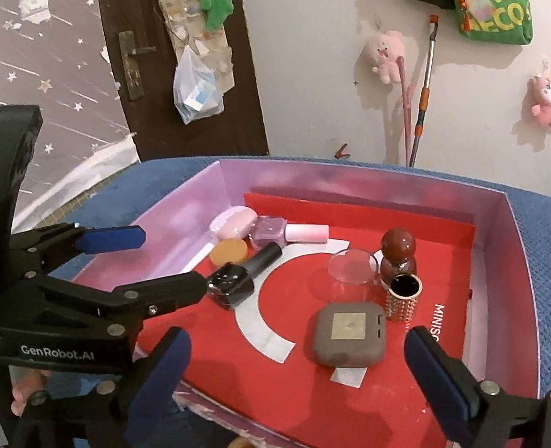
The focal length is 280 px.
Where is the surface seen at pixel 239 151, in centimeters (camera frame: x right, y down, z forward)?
(-18.4, -36.8, 137.6)

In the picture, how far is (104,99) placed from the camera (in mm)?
652

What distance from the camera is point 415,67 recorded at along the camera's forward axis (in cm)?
95.9

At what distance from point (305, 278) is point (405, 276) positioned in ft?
0.293

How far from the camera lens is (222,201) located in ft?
1.153

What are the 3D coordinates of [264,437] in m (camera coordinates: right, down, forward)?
(-0.008, 0.107, 0.110)

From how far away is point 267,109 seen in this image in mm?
1456

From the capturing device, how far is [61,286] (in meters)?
0.096

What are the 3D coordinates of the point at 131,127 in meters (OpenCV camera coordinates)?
(-0.486, -0.331, 0.812)

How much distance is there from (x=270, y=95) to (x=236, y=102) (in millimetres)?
219

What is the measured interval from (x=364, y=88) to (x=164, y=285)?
1.296 meters

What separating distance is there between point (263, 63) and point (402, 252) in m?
1.417

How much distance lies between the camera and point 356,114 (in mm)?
1239

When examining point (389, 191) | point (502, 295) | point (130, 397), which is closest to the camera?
point (130, 397)

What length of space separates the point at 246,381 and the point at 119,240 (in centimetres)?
14.1

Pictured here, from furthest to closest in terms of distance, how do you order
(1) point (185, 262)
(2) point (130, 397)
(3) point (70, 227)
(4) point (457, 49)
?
(4) point (457, 49) → (1) point (185, 262) → (3) point (70, 227) → (2) point (130, 397)

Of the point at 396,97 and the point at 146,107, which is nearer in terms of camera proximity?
the point at 146,107

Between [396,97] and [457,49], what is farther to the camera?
[396,97]

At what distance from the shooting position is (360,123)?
49.65 inches

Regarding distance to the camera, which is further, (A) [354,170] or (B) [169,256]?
(B) [169,256]

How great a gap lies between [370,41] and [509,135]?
2.427 feet

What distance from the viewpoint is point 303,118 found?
139.3cm

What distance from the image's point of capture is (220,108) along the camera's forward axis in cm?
103.9
